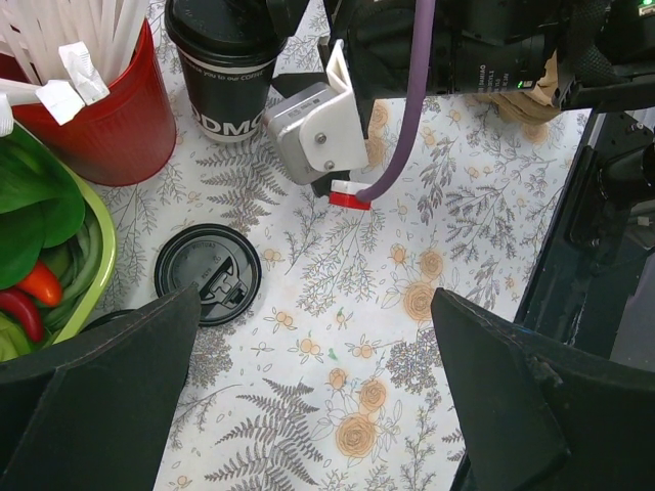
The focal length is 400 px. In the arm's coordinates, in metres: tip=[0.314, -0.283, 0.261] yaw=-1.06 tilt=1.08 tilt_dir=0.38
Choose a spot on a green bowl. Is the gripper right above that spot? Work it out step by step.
Green bowl: at (107, 234)
Spot straight below the gripper: (258, 314)
Gap right in the picture ≈ -0.115 m
Gap up in the picture ≈ 0.052 m
Picture right, in the arm's axes = (cos(yaw), sin(yaw)) = (cos(-1.06), sin(-1.06)) = (0.489, -0.872)
Picture up, in the arm's axes = (-sin(yaw), cos(yaw)) = (0.872, 0.489)
Move = gap right × picture right + gap up × picture up = -0.115 × (0.489, -0.872) + 0.052 × (0.872, 0.489) = (-0.011, 0.126) m
Target = tip + move = (0.314, -0.283) + (-0.011, 0.126) = (0.303, -0.157) m
Distance to move = √((-0.011)² + 0.126²) = 0.126 m
Lined up (within 0.02 m)? 0.126 ≥ 0.02, so no
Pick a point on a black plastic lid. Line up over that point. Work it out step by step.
Black plastic lid: at (230, 33)
Spot straight below the gripper: (258, 314)
Gap right in the picture ≈ -0.038 m
Gap up in the picture ≈ 0.174 m
Picture right, in the arm's axes = (cos(yaw), sin(yaw)) = (cos(-1.06), sin(-1.06)) = (0.489, -0.872)
Picture up, in the arm's axes = (-sin(yaw), cos(yaw)) = (0.872, 0.489)
Move = gap right × picture right + gap up × picture up = -0.038 × (0.489, -0.872) + 0.174 × (0.872, 0.489) = (0.133, 0.118) m
Target = tip + move = (0.314, -0.283) + (0.133, 0.118) = (0.447, -0.165) m
Distance to move = √(0.133² + 0.118²) = 0.178 m
Lined up before the move (within 0.02 m)? 0.178 ≥ 0.02, so no
